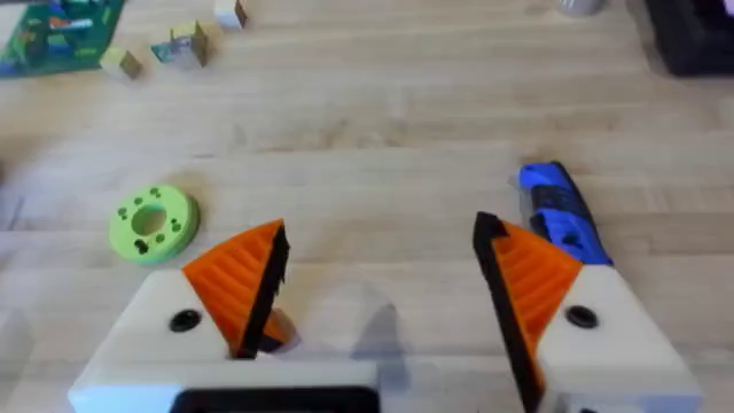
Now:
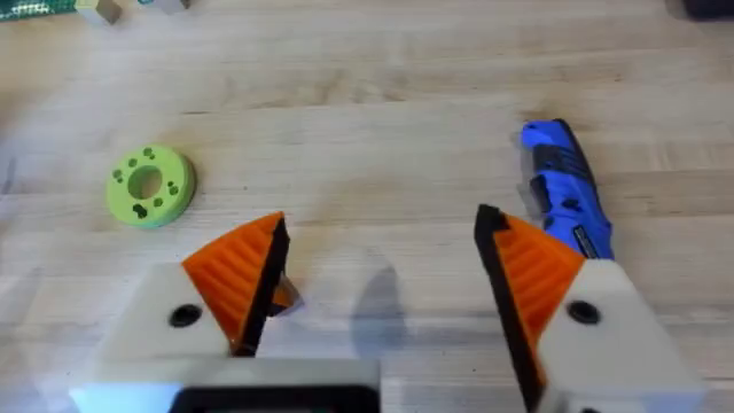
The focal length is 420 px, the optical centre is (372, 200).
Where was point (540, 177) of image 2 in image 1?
[539, 214]
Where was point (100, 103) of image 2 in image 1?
[113, 147]
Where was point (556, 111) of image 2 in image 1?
[553, 157]
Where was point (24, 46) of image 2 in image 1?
[49, 96]
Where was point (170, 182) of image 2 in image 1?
[173, 220]
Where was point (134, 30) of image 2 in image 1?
[153, 84]
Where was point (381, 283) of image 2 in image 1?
[381, 320]
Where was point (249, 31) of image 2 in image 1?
[260, 84]
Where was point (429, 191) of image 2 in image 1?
[430, 230]
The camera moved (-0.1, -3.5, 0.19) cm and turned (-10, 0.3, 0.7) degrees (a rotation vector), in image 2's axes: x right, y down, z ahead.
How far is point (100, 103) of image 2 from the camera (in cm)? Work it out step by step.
In image 1: (113, 147)
Lens distortion: small
Without the rotation = (113, 147) rotated by (10, -0.3, -0.7) degrees = (99, 73)
Parallax in y = 73 - 103 = -30 px
Pixels from centre = 73 - 200 = -127 px
Depth = (focal length * move down - pixels from centre * move ahead) / parallax = (420 * (-3.5) - (-127) * 0.19) / (-30) = (-1470 - (-24.13)) / (-30) = -1445.87 / (-30) = 48.2 cm
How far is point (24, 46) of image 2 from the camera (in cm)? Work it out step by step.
In image 1: (49, 96)
Lens distortion: small
Without the rotation = (49, 96) rotated by (10, -0.3, -0.7) degrees = (24, 18)
Parallax in y = 18 - 46 = -28 px
Pixels from centre = 18 - 200 = -182 px
Depth = (focal length * move down - pixels from centre * move ahead) / parallax = (420 * (-3.5) - (-182) * 0.19) / (-28) = (-1470 - (-34.58)) / (-28) = -1435.42 / (-28) = 51.3 cm
